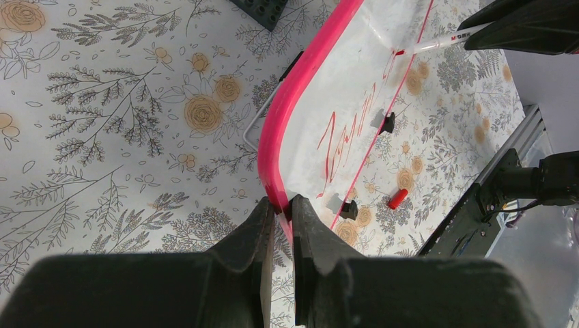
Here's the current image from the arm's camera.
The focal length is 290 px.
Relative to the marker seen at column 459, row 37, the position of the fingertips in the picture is lower.
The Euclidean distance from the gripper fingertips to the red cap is 33.8 cm.
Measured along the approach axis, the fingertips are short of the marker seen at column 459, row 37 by 15.9 cm.
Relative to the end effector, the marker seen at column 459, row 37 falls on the right.
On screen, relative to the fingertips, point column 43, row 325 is lower.
